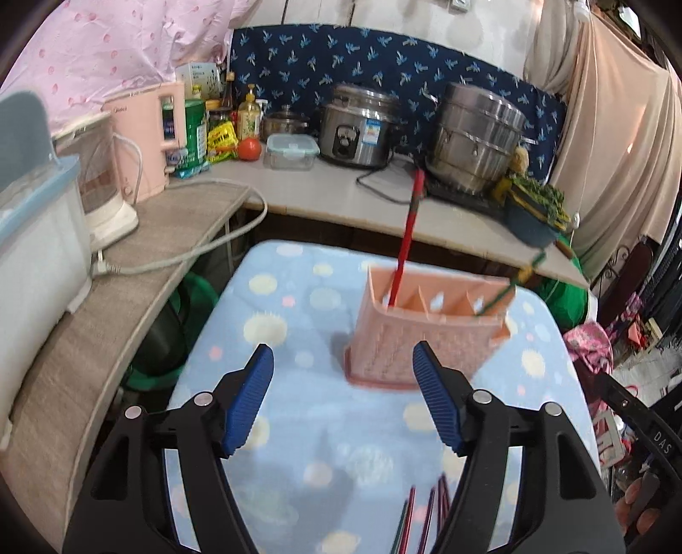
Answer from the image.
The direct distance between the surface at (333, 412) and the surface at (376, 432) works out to 0.056 metres.
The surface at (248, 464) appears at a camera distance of 0.211 metres.
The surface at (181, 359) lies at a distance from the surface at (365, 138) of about 0.774 metres.
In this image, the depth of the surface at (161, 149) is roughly 0.414 metres.
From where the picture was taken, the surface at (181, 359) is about 0.515 metres away.
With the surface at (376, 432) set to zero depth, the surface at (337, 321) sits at 0.120 metres.
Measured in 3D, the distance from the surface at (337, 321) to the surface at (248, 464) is 0.236 metres.
